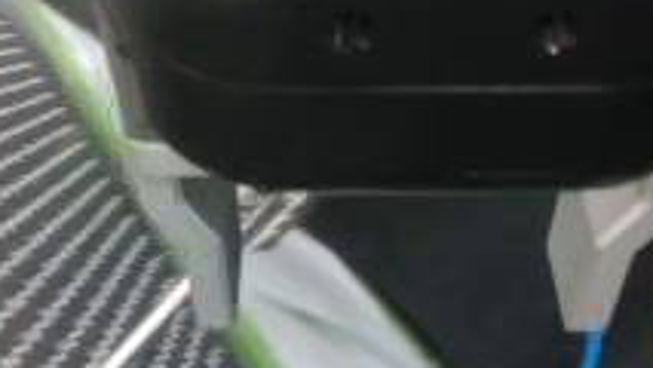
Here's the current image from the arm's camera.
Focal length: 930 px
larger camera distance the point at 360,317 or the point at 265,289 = point at 360,317
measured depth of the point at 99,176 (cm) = 61.7
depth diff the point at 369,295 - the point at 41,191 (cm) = 48.9
